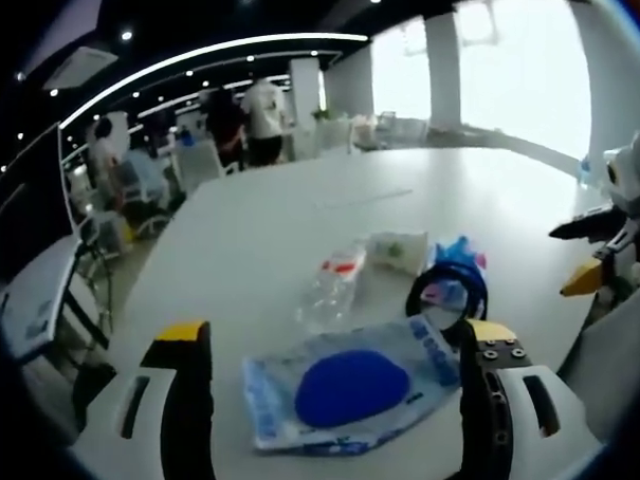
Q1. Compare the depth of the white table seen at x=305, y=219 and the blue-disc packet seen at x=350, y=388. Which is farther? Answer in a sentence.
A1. Of the white table seen at x=305, y=219 and the blue-disc packet seen at x=350, y=388, the one with the larger depth is the white table.

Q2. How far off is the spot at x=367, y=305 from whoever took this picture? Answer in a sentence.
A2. The spot at x=367, y=305 lies at roughly 28.3 cm from the camera.

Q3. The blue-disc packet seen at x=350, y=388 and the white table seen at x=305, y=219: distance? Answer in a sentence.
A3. The straight-line distance between the blue-disc packet seen at x=350, y=388 and the white table seen at x=305, y=219 is 39.1 cm.

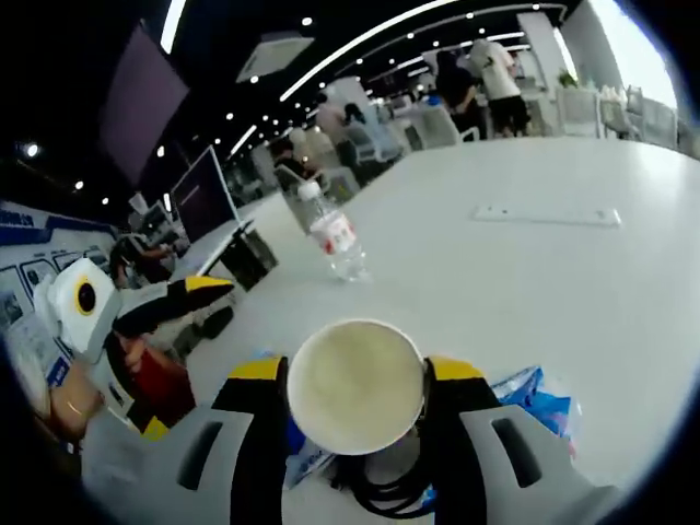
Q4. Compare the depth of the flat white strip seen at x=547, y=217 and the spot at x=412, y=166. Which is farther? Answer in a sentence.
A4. Of the flat white strip seen at x=547, y=217 and the spot at x=412, y=166, the one with the larger depth is the spot at x=412, y=166.

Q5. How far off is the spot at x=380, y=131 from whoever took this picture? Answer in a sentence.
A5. The spot at x=380, y=131 lies at roughly 252.0 cm from the camera.

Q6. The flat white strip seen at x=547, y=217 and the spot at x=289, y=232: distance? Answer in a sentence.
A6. The straight-line distance between the flat white strip seen at x=547, y=217 and the spot at x=289, y=232 is 198.7 cm.

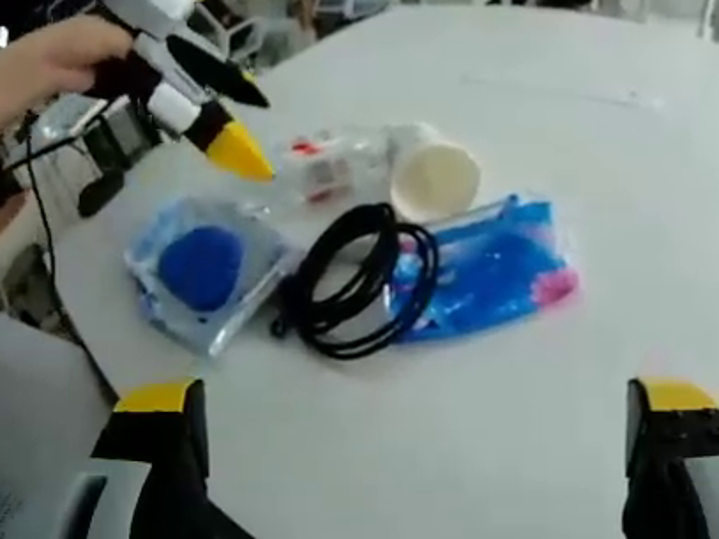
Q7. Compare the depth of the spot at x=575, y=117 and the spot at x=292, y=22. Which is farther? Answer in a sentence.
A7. Of the spot at x=575, y=117 and the spot at x=292, y=22, the one with the larger depth is the spot at x=292, y=22.

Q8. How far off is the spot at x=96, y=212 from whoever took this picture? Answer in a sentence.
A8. The spot at x=96, y=212 lies at roughly 47.0 cm from the camera.

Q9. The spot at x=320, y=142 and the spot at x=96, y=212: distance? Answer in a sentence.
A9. The straight-line distance between the spot at x=320, y=142 and the spot at x=96, y=212 is 40.5 cm.

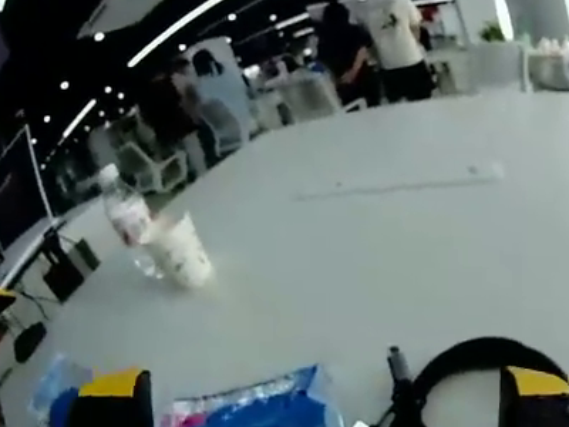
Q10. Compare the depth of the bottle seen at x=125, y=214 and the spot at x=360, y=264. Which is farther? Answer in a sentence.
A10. Of the bottle seen at x=125, y=214 and the spot at x=360, y=264, the one with the larger depth is the bottle seen at x=125, y=214.

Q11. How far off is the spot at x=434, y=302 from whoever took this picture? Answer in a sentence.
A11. The spot at x=434, y=302 lies at roughly 19.7 cm from the camera.

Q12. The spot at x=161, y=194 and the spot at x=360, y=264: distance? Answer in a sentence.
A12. The straight-line distance between the spot at x=161, y=194 and the spot at x=360, y=264 is 262.3 cm.

